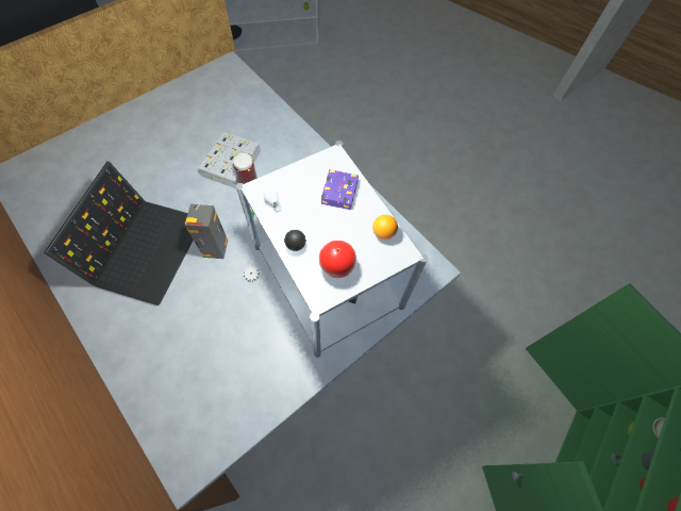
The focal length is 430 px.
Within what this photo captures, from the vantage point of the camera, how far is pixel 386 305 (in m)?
1.213

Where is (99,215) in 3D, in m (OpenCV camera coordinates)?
(-0.672, -0.111, 1.193)

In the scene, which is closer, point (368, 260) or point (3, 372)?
point (3, 372)

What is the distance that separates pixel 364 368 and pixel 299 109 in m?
1.606

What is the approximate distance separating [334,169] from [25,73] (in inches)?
39.52

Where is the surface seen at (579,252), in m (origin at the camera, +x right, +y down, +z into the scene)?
(1.240, -0.014, 2.221)

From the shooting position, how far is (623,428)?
1541 millimetres

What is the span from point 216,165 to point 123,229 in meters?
0.342

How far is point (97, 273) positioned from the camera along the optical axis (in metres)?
1.220

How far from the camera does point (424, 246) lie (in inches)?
51.99

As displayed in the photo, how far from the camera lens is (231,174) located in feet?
4.488

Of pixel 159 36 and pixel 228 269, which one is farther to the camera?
pixel 159 36

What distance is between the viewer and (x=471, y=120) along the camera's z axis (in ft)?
8.579

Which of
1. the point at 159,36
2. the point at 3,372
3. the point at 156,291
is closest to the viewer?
the point at 3,372

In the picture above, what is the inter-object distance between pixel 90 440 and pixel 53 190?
903mm

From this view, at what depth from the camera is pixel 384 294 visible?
1.227 metres

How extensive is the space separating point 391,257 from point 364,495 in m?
1.205

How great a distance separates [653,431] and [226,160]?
1.640m

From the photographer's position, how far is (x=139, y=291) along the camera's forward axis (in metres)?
1.213

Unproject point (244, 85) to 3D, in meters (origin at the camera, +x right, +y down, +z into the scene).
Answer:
(-0.362, -0.637, 1.607)

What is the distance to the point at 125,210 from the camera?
1.277m

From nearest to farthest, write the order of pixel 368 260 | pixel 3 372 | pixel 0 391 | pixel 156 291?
pixel 0 391, pixel 3 372, pixel 368 260, pixel 156 291

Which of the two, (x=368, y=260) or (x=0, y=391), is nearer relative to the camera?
(x=0, y=391)
